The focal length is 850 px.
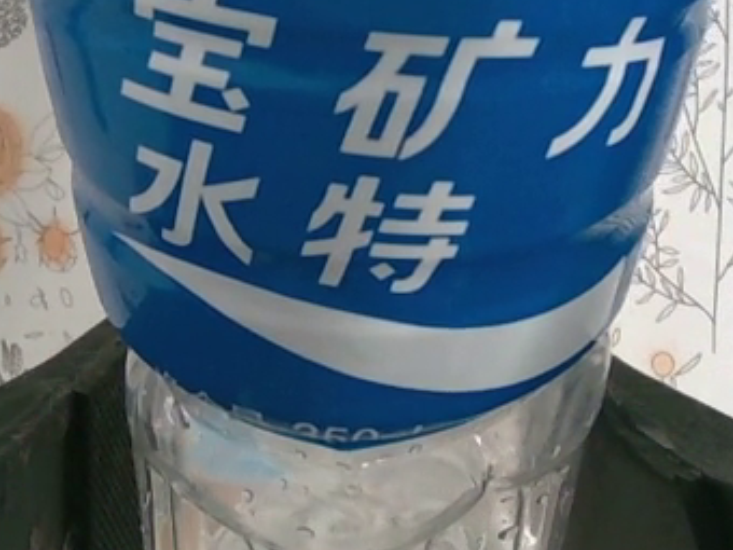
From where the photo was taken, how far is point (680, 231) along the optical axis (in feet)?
1.03

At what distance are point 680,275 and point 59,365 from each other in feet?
0.85

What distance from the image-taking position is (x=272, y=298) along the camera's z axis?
0.07 metres

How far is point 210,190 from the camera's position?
0.06 m

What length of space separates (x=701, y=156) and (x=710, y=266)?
0.04 metres

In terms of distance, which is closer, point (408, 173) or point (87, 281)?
point (408, 173)

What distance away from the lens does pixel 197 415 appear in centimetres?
8.0

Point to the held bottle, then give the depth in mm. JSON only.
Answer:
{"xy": [378, 165], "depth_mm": 61}

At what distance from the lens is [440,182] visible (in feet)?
0.21

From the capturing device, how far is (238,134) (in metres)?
0.06

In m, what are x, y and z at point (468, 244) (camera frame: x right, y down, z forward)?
(0.008, -0.002, 0.067)

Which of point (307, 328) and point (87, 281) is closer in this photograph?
point (307, 328)

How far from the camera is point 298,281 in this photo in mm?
66

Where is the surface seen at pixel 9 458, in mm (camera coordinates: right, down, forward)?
(-34, 17, 80)

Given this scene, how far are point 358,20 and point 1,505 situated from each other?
0.05m

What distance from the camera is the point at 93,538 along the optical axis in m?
0.10

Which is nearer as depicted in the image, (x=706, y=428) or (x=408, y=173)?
(x=408, y=173)
